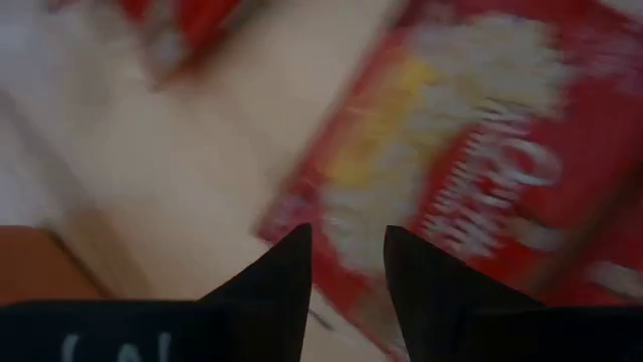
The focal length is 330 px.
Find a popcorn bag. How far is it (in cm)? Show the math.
Pixel: (474, 149)
Edges: (367, 64), (571, 231)
Span in pixels = √((571 − 367)² + (231 − 64)²) = 264 px
Real span ≈ 10.8 cm
Distance from the camera = focal length × real span ÷ span in pixels = 330 × 10.8 ÷ 264 = 13.5 cm
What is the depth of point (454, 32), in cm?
13.6
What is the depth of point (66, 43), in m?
0.21
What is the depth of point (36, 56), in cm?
22.4
